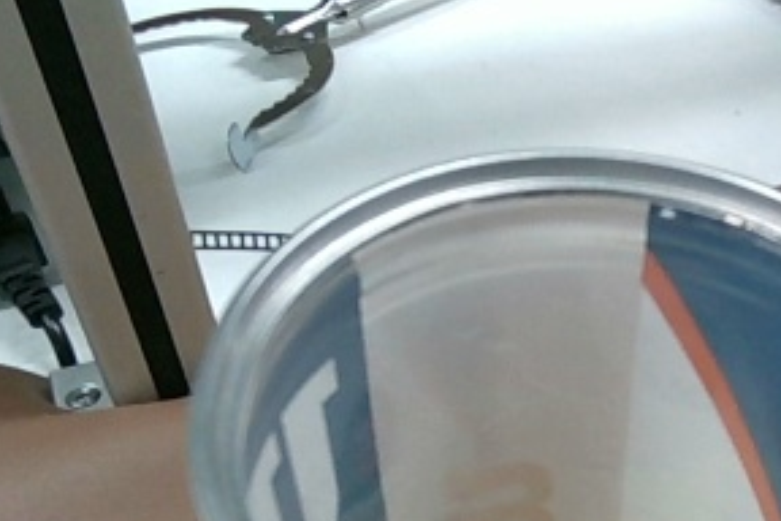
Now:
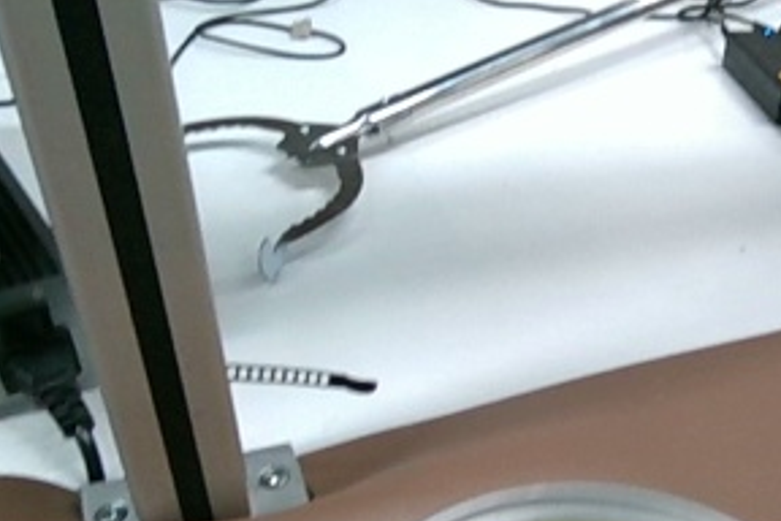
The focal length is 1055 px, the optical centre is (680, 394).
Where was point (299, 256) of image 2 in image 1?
[272, 143]
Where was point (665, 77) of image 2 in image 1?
out of view
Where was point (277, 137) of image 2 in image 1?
[241, 27]
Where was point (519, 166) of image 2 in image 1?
[498, 45]
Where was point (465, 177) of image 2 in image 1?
[441, 58]
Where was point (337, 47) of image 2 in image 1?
out of view
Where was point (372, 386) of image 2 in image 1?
hidden
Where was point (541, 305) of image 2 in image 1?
hidden
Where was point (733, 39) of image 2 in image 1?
out of view
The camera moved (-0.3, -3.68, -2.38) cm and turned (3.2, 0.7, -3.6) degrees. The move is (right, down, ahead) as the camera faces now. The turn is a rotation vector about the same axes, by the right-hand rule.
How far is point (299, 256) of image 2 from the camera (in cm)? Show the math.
In image 1: (272, 143)
Lens distortion: small
Without the rotation = (272, 143) rotated by (-3.2, -0.7, 3.6) degrees = (277, 178)
Disparity in y = 178 - 256 = -78 px
Pixels from centre = 178 - 394 = -216 px
Depth = (focal length × move down - pixels from centre × move ahead) / disparity = (1055 × (-3.68) - (-216) × (-2.38)) / (-78) = (-3882.4 - 514.08) / (-78) = -4396.48 / (-78) = 56.4 cm
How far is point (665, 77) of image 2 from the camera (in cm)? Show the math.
In image 1: out of view, so can't triangulate
Estimated depth ≈ 78.1 cm
